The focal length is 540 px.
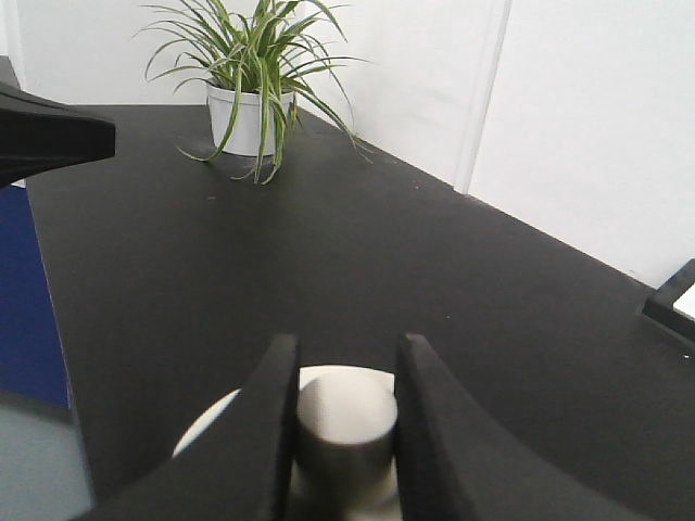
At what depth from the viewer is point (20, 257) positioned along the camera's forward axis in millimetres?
1139

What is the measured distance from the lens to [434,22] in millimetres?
1086

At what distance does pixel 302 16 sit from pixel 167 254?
969 millimetres

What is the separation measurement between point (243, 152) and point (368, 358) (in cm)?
67.5

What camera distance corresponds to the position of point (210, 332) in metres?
0.559

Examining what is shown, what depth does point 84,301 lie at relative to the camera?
0.586 meters

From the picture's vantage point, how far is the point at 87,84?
4.273ft

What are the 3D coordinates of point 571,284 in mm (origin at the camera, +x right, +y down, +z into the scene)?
(316, 58, 759)

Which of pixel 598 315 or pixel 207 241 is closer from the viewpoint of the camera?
pixel 598 315

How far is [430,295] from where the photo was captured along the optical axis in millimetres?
685

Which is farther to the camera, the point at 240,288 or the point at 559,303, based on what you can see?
the point at 559,303

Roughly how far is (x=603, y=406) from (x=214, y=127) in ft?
2.918

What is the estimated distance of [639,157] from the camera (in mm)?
775

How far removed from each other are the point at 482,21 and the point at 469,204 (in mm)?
334

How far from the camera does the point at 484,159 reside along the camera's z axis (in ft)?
3.364

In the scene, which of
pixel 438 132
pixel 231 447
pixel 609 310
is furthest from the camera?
pixel 438 132

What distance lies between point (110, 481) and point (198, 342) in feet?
0.559

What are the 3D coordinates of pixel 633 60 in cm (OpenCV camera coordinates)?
(40.3, -25.8, 76.0)

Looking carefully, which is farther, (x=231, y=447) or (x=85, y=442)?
(x=85, y=442)

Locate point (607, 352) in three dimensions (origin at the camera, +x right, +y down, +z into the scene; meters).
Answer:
(0.297, 0.124, 0.616)

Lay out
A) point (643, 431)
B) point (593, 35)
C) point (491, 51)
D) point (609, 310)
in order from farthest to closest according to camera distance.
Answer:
point (491, 51), point (593, 35), point (609, 310), point (643, 431)

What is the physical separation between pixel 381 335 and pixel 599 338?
267 mm

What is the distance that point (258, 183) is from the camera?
97.3 cm
